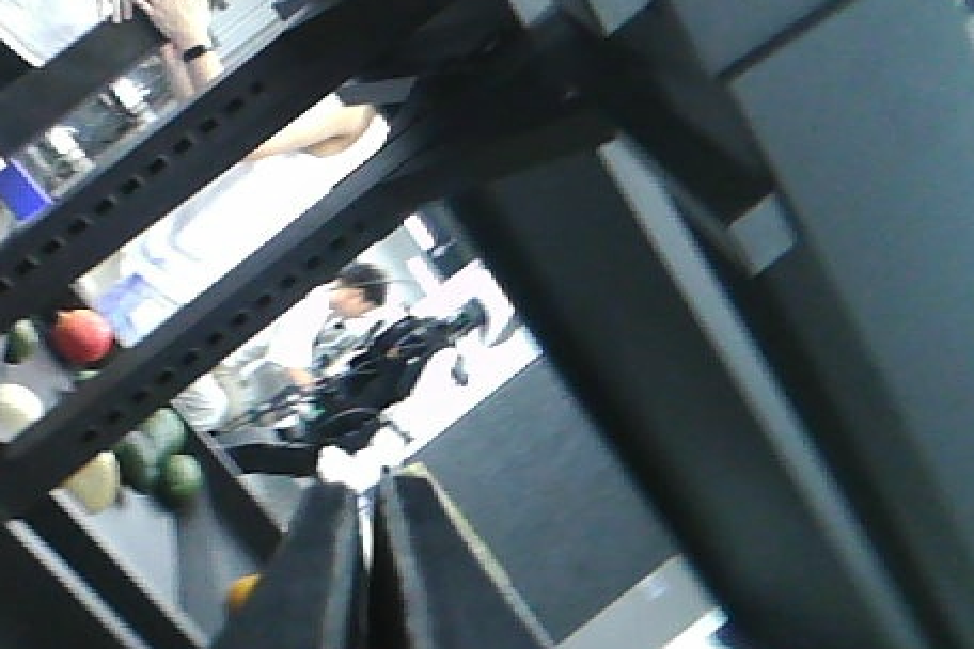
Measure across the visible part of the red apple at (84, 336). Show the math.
Real size ≈ 8.7 cm
Edge pixels: (50, 336), (112, 336)
Size in pixels = 112 - 50 = 62 px
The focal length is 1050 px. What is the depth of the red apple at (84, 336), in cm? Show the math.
Distance = focal length × real size / size in pixels = 1050 × 8.7 / 62 = 147.3 cm
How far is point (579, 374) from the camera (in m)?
1.449
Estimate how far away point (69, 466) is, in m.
0.835
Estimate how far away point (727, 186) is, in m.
0.517
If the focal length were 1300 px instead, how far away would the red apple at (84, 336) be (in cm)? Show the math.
Distance = focal length × real size / size in pixels = 1300 × 8.7 / 62 = 182.4 cm
